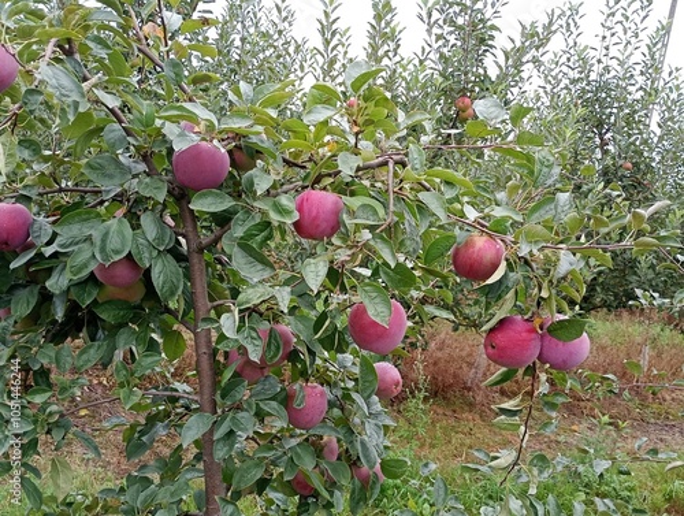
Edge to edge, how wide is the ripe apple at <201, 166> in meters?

0.08

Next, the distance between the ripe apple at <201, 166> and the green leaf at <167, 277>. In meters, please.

0.17

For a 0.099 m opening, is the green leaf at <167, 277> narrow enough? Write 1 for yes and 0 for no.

1

